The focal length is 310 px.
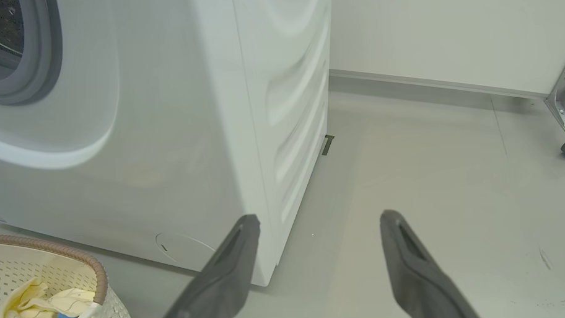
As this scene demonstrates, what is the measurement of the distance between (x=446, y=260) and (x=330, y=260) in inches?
7.84

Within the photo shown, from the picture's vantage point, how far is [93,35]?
0.26 metres

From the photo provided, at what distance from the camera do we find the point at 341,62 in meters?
0.85

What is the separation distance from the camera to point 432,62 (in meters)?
0.77

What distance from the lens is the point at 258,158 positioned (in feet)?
1.11

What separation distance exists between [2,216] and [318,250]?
1.809 ft

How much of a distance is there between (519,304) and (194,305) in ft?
1.81

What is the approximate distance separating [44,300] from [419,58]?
0.88m

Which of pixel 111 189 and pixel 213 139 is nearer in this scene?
pixel 213 139

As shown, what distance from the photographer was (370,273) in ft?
1.60

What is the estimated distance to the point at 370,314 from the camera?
1.435 ft

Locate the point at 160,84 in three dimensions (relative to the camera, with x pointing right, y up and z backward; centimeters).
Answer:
(-9.1, 5.5, -25.0)

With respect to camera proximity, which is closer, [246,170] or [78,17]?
[78,17]

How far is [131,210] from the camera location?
40.7cm

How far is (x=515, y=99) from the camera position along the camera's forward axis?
84.2 cm

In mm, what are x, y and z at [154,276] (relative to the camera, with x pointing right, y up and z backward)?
(-210, -195, -525)
